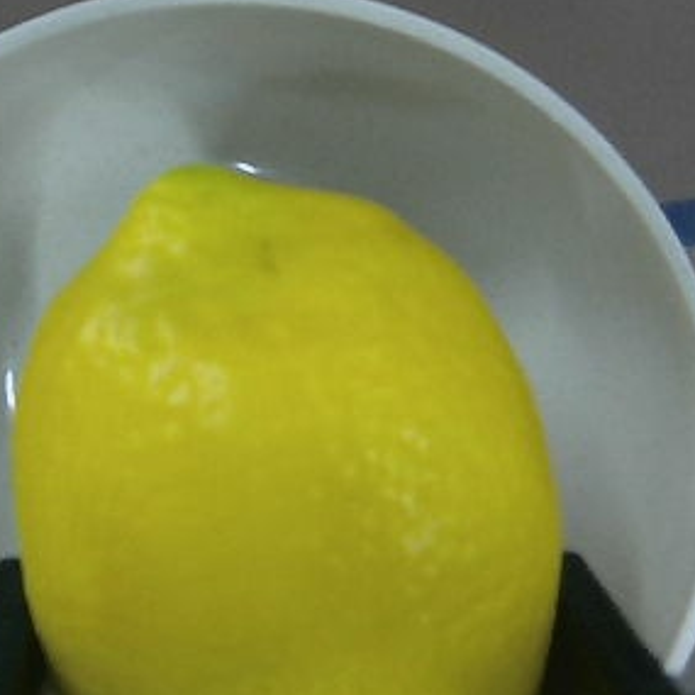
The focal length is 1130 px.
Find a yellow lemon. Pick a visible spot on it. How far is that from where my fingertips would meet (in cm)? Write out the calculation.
Where the fingertips would meet: pixel (285, 608), depth: about 16.0 cm
Yellow lemon: pixel (284, 496), depth: about 11.7 cm
Ahead = object depth - fingertip depth = 11.7 - 16.0 = -4.3 cm
Right of the fingertips: about -0.3 cm
Down from the fingertips: about -2.7 cm
Straight-line distance = sqrt(ahead^2 + right^2 + down^2) = sqrt((-4.3)^2 + (-0.3)^2 + (-2.7)^2) = 5.1 cm
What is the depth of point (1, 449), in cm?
22.8
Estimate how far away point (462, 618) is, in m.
0.121
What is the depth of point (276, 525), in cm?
11.7
